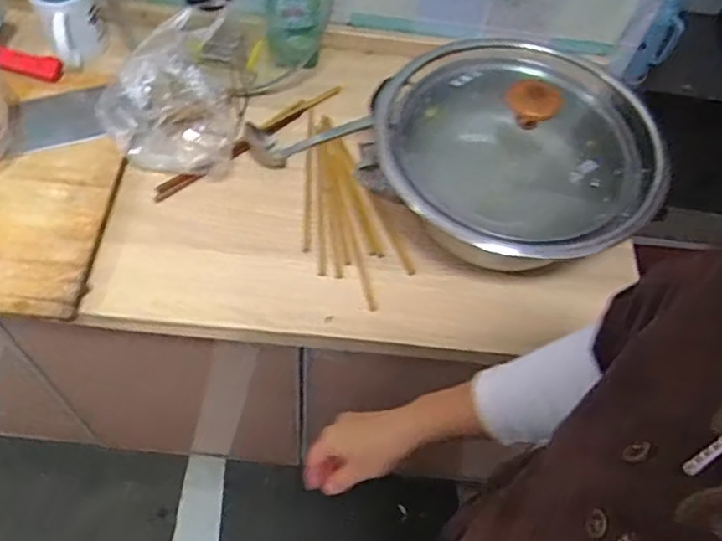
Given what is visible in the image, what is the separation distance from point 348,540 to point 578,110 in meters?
0.93

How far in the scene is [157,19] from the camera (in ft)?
3.00

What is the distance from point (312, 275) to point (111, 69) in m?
0.44

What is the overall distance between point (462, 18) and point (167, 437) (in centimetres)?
87.0

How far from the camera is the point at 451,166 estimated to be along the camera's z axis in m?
0.76

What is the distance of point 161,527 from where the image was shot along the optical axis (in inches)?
48.97

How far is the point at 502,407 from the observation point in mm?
495

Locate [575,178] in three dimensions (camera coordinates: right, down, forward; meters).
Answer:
(0.226, -0.096, 0.668)

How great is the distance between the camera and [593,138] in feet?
2.56

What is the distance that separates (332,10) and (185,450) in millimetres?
822

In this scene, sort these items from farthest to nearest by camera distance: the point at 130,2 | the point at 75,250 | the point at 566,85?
1. the point at 130,2
2. the point at 566,85
3. the point at 75,250

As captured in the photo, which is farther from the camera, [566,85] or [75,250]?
[566,85]

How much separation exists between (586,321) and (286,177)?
0.40 m

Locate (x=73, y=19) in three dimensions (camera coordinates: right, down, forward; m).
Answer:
(-0.380, -0.332, 0.841)

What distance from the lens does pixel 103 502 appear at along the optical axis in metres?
1.25

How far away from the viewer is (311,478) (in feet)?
1.98

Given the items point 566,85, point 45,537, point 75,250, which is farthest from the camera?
point 45,537

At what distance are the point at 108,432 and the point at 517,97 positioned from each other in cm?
90.5

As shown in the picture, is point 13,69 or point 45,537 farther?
point 45,537

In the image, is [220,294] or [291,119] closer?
[220,294]

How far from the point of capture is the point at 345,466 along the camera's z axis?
568mm

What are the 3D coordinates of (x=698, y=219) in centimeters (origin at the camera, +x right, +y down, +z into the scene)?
(99.9, -15.0, 188.0)

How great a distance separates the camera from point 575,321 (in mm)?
725
